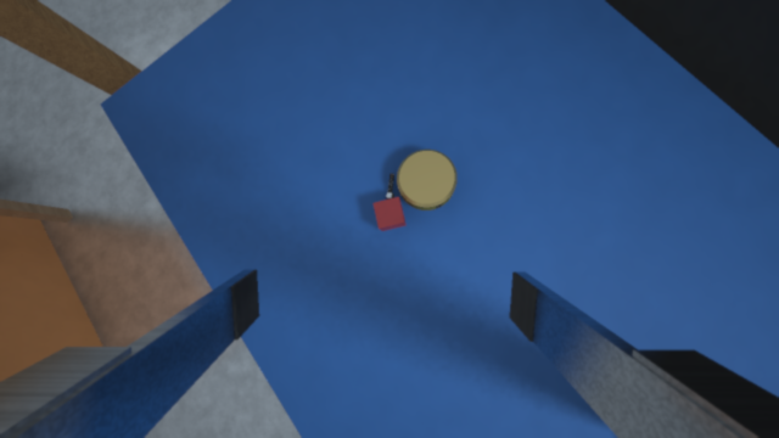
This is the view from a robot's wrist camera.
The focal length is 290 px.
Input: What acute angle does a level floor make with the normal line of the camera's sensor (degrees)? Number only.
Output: 79
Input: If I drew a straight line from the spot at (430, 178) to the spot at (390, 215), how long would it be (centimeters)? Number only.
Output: 7.7
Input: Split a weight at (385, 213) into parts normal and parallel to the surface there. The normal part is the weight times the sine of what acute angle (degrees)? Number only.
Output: 90
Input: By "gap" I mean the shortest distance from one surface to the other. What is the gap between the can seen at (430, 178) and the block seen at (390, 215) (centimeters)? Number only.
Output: 0.6
